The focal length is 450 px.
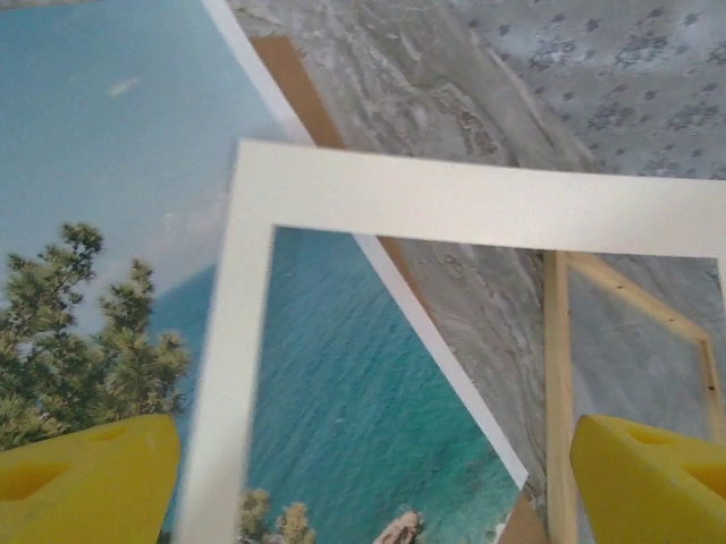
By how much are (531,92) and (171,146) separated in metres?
0.419

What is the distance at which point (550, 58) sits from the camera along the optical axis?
48.3 centimetres

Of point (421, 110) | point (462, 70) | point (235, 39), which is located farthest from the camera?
point (462, 70)

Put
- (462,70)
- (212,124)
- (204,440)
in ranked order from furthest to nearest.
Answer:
(462,70), (212,124), (204,440)

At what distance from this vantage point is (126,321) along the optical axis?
198 mm

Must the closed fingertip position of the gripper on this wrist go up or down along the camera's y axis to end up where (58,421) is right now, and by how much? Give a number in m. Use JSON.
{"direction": "down", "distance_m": 0.024}

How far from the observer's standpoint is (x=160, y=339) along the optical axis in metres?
0.204

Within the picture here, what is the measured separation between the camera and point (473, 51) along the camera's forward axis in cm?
45.1

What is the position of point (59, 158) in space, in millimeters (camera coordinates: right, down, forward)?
(-141, -52, 201)

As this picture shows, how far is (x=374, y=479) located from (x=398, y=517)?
0.026 meters

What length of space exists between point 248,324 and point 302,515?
0.323 ft

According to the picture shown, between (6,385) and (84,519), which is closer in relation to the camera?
(84,519)

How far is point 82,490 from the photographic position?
65mm

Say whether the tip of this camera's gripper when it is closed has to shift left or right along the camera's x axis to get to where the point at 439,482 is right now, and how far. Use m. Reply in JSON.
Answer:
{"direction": "right", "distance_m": 0.043}

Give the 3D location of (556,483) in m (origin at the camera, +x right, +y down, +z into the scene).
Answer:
(0.142, 0.159, 0.333)

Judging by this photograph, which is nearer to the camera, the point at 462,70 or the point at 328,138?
the point at 328,138

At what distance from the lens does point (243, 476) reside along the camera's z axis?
0.208 meters

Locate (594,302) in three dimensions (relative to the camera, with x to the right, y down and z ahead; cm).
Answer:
(23.2, 3.0, 45.4)

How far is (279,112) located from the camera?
0.283 metres

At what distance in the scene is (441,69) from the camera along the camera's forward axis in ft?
1.340

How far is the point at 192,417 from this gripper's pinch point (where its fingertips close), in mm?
141

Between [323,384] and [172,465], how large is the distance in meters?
0.157

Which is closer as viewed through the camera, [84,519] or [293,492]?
[84,519]

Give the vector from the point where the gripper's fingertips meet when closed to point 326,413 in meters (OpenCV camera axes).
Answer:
(-0.024, 0.042, 0.150)

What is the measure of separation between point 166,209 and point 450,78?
0.301m

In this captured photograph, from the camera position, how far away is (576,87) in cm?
50.5

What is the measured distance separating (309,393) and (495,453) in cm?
15.2
